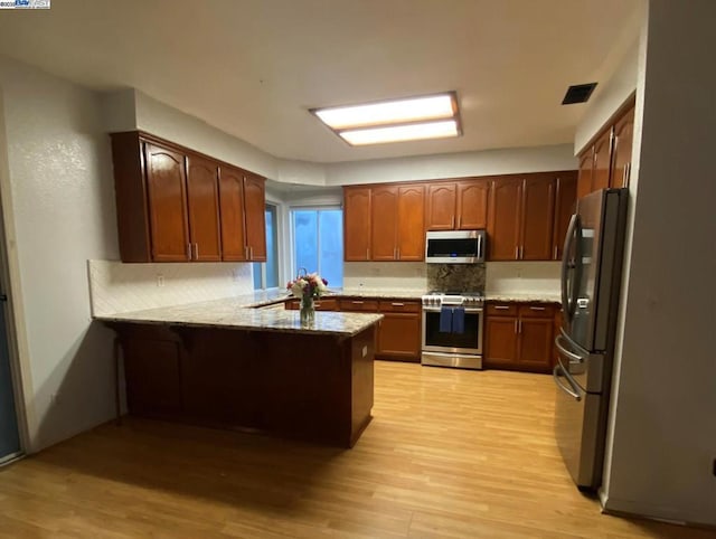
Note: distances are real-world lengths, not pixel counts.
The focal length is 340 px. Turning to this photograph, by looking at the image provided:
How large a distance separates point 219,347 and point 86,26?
2204 mm

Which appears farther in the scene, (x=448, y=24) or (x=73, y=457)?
(x=73, y=457)

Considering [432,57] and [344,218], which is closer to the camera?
[432,57]

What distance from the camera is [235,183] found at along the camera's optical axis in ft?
12.6

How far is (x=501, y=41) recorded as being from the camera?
2018 mm

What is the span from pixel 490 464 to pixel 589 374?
2.97 feet

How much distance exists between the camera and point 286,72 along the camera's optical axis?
2338 millimetres

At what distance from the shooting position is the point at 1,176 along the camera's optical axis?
2195 mm

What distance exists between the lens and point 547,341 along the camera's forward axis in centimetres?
394

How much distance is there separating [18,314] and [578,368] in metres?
3.69

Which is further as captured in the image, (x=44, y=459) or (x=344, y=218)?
(x=344, y=218)

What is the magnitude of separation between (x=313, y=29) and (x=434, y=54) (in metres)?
0.78

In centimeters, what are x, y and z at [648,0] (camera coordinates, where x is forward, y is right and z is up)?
(160, 139, 128)

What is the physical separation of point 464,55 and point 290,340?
2296 millimetres

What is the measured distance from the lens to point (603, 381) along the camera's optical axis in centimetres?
190

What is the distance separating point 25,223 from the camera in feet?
7.61

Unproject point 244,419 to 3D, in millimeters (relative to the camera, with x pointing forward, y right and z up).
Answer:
(2705, -917, -1215)

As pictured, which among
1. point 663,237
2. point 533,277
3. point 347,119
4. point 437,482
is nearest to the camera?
point 663,237

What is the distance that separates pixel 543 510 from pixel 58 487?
2.86 meters

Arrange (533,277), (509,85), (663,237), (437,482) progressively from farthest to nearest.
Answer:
(533,277) → (509,85) → (437,482) → (663,237)

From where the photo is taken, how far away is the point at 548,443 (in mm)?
2510

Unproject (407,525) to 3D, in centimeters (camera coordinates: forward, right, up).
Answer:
(175, 26, -133)

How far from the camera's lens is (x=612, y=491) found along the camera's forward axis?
1.84 meters
